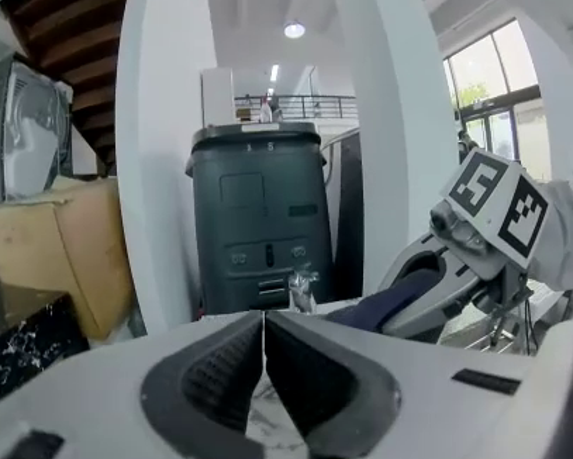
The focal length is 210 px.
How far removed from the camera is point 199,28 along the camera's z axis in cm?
142.6

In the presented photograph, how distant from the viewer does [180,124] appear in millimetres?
1002

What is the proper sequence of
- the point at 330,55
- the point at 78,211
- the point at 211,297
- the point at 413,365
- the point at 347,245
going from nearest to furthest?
the point at 413,365
the point at 78,211
the point at 211,297
the point at 347,245
the point at 330,55

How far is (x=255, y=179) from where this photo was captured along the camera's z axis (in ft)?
2.442

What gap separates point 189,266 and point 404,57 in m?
1.212

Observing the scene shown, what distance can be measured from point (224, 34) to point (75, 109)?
3973 mm

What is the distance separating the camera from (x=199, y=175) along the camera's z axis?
2.426 ft

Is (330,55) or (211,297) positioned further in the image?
(330,55)

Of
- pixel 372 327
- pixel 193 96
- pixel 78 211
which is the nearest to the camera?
pixel 372 327

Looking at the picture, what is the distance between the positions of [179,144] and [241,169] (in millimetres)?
529

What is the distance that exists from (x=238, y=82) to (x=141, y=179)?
202.73 inches

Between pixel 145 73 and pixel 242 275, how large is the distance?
34.16 inches

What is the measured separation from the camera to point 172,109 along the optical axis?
871 mm

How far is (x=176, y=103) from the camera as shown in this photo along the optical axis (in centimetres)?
93.3

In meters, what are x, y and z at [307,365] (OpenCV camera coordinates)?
(0.009, 0.054, 0.079)

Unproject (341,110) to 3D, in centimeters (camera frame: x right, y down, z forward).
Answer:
(170.4, -348.9, 571.4)

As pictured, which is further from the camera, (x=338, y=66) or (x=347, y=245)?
(x=338, y=66)

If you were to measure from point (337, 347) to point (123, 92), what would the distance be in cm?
89.7

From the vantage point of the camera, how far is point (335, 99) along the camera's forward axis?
5680 mm

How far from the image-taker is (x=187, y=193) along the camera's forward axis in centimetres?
108.5

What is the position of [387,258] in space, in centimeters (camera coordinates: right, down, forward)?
(31.2, 9.1, 63.6)

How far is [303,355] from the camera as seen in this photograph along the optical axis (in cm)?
8.1

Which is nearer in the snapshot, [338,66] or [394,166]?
[394,166]
